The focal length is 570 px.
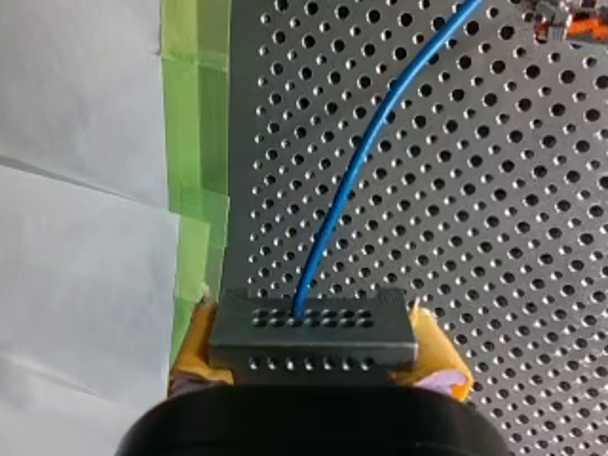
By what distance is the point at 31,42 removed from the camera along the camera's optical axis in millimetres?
436

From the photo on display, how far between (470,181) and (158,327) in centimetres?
30.4

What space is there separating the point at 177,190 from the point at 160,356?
0.172 m

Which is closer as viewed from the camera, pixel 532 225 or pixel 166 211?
pixel 532 225

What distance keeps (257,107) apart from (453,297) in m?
0.198

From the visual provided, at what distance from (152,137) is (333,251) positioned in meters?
0.163

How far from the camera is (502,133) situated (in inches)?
14.45

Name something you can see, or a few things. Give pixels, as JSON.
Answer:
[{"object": "connector", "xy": [314, 329]}]

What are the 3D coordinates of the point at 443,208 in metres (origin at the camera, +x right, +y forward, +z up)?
(0.097, 0.398, 0.014)

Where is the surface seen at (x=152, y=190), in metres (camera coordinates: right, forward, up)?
(-0.121, 0.458, 0.030)

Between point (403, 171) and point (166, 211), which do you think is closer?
point (403, 171)

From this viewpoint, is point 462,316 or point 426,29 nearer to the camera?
point 426,29

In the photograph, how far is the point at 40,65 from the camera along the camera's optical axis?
44.3 cm

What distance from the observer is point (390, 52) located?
1.201 ft

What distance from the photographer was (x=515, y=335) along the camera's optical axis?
42.2 centimetres

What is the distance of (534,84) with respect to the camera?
0.351 meters

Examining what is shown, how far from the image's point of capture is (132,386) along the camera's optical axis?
22.16 inches

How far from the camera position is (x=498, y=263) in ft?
1.331
